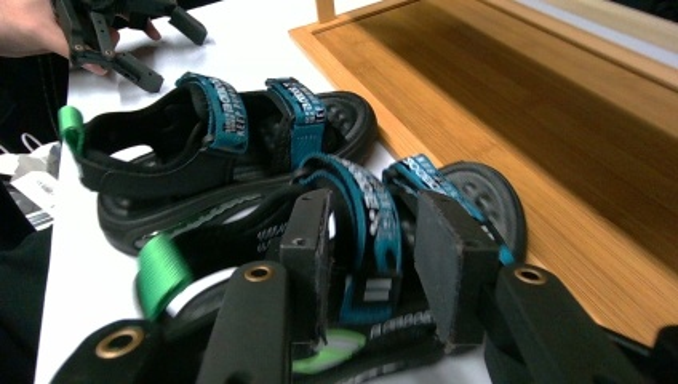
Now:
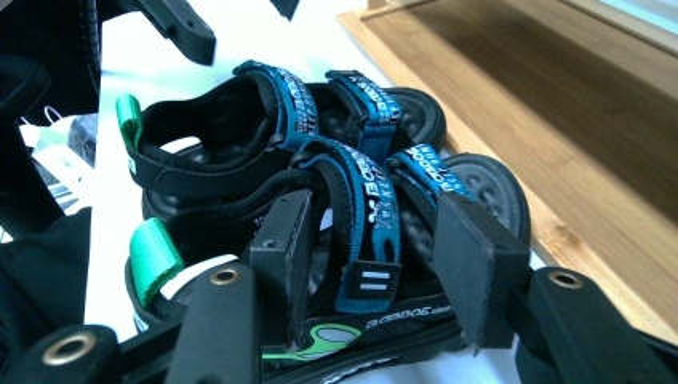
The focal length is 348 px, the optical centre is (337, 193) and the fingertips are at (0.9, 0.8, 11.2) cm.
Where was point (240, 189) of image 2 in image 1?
[185, 188]
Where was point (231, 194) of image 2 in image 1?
[177, 193]
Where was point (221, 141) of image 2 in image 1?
[171, 148]
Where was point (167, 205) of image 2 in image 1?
[118, 208]
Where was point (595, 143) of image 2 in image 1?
[515, 131]
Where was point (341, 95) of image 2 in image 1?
[275, 100]
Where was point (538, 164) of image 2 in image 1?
[463, 152]
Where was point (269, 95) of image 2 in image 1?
[200, 101]
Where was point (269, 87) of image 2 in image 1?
[201, 94]
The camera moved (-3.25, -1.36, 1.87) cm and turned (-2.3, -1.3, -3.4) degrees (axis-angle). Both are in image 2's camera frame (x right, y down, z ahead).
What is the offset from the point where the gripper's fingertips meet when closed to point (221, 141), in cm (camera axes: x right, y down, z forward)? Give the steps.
Same point in image 1: (171, 148)
Lens distortion: small
Without the rotation = (171, 148) rotated by (2.3, 1.3, 3.4) degrees = (183, 125)
Shift in x = 183 - 221 = -38 px
Pixels from centre = 183 - 337 = -154 px
Depth = (focal length · move right - pixels from centre · move ahead) / shift = (348 · (-3.25) - (-154) · 1.87) / (-38) = (-1131 - (-287.98)) / (-38) = -843.02 / (-38) = 22.2 cm
Right of the camera = (x - centre x) · depth / focal length = (221 - 337) · 22.2 / 348 = -7.4 cm
Down from the camera = (y - centre y) · depth / focal length = (141 - 193) · 22.2 / 348 = -3.3 cm
From the fingertips = (right, down, depth) - fingertips = (-7.4, -3.3, 22.2) - (0.9, 0.8, 11.2) = (-8.3, -4.1, 11.0) cm
Between the fingers? no
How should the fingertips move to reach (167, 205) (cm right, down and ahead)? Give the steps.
Same point in image 1: (118, 208)
Lens distortion: small
Without the rotation = (118, 208) rotated by (2.3, 1.3, 3.4) degrees = (129, 181)
Shift in x = 129 - 167 = -38 px
Pixels from centre = 129 - 337 = -208 px
Depth = (focal length · move right - pixels from centre · move ahead) / shift = (348 · (-3.25) - (-208) · 1.87) / (-38) = (-1131 - (-388.96)) / (-38) = -742.04 / (-38) = 19.5 cm
Right of the camera = (x - centre x) · depth / focal length = (167 - 337) · 19.5 / 348 = -9.5 cm
Down from the camera = (y - centre y) · depth / focal length = (205 - 193) · 19.5 / 348 = 0.7 cm
From the fingertips = (right, down, depth) - fingertips = (-9.5, 0.7, 19.5) - (0.9, 0.8, 11.2) = (-10.4, -0.1, 8.3) cm
Between the fingers? no
